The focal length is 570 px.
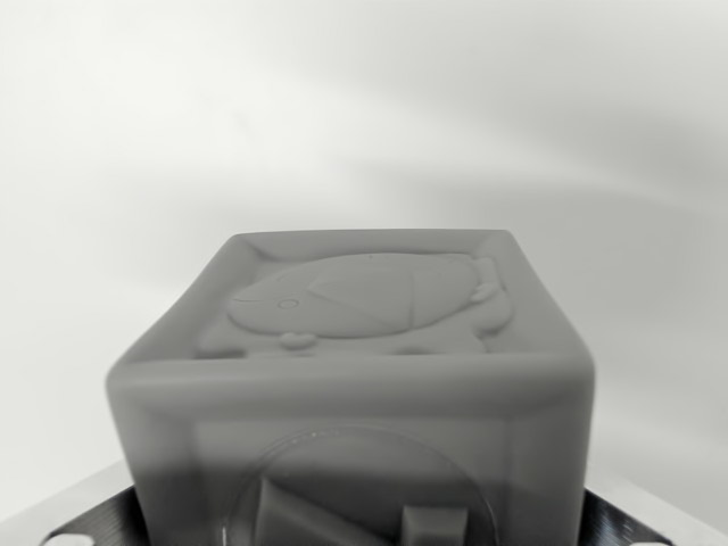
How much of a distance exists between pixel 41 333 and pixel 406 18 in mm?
178

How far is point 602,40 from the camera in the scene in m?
0.192

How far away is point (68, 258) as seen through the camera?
8.43 inches

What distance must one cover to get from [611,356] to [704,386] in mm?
39

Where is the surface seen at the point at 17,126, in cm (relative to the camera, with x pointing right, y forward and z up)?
(-12.3, 20.1, 5.1)

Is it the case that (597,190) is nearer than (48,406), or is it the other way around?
(597,190)

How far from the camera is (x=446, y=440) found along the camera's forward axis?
0.074 meters

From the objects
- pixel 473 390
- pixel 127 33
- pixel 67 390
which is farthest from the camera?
pixel 67 390

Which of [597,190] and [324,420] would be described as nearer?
[324,420]

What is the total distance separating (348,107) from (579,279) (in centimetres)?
10.5

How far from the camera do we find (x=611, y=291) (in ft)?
0.707

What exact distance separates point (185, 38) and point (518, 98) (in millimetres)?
113

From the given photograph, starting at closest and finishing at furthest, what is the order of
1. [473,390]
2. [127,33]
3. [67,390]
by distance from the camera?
1. [473,390]
2. [127,33]
3. [67,390]

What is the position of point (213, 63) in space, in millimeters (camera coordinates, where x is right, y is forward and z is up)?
(-54, 195, 71)

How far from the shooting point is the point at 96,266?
8.46 inches

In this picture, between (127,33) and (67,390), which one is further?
(67,390)

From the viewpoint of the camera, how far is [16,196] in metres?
0.208

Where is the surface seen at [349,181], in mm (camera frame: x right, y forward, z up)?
(-8, 205, 33)

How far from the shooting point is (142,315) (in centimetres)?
22.0

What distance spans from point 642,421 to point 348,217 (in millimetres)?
142

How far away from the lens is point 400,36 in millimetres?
192

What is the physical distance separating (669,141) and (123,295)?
20.4cm

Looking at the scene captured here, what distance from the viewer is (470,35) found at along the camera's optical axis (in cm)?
19.2
